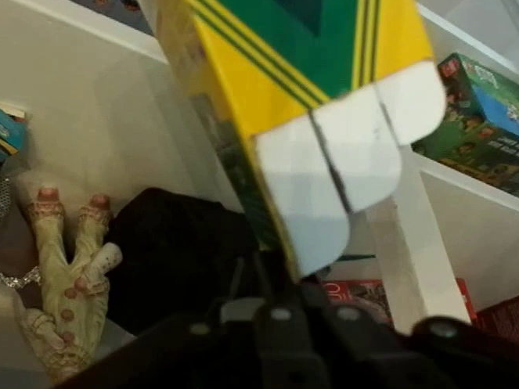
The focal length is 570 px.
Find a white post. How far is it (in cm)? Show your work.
Pixel: (413, 235)
Edges: (374, 253), (440, 232)
Span in pixels = sqrt((440 - 374)**2 + (253 - 232)**2) = 69 px
Actual span ~ 5.0 cm
Depth = focal length * actual span / span in pixels = 570 * 5.0 / 69 = 41.3 cm
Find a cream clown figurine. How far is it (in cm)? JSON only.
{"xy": [64, 282], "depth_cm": 47.6}
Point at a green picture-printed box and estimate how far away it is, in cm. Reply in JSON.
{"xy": [499, 122], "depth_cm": 71.8}
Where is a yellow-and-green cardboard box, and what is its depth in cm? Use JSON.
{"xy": [296, 48], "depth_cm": 13.1}
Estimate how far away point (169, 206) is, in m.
0.494
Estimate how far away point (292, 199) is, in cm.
13.7
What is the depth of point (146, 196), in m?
0.494
